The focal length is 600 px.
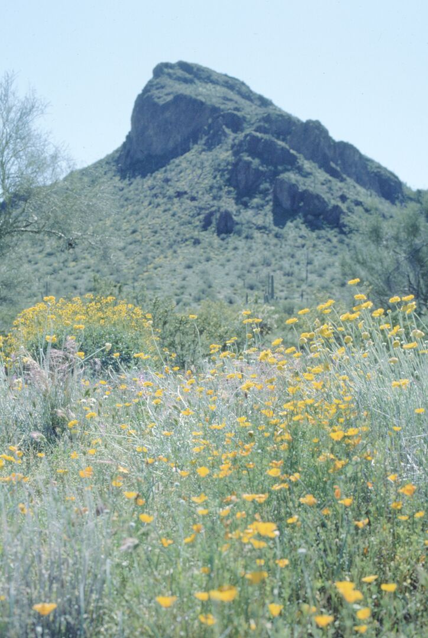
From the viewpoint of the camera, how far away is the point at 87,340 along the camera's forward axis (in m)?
7.97

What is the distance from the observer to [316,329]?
4215mm

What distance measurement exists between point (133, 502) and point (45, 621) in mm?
784

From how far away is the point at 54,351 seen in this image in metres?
5.62

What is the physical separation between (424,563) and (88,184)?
17.2 meters

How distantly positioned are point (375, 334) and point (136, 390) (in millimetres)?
2237

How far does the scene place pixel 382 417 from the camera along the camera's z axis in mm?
3539

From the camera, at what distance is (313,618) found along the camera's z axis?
189 cm

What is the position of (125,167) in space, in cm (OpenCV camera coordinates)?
(-809, -1388, 5494)

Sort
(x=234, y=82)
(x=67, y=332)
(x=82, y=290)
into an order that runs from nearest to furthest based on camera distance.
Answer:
1. (x=67, y=332)
2. (x=82, y=290)
3. (x=234, y=82)

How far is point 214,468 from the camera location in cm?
306

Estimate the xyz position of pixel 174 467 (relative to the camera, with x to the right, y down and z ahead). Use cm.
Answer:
(-21, 80, 322)

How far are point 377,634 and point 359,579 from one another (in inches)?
7.9

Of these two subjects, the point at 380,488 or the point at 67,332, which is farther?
the point at 67,332

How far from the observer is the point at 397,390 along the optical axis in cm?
365

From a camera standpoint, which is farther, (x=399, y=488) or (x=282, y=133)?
(x=282, y=133)

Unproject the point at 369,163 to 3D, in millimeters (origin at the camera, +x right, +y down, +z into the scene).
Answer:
(15441, -15500, 59719)

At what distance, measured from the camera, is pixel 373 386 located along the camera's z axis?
146 inches

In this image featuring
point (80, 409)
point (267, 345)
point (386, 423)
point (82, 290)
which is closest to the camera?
point (386, 423)

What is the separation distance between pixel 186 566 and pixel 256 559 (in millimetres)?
345

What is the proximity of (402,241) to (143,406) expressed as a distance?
18447 mm

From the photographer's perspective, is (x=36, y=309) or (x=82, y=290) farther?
(x=82, y=290)

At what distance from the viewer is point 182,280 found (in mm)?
34469
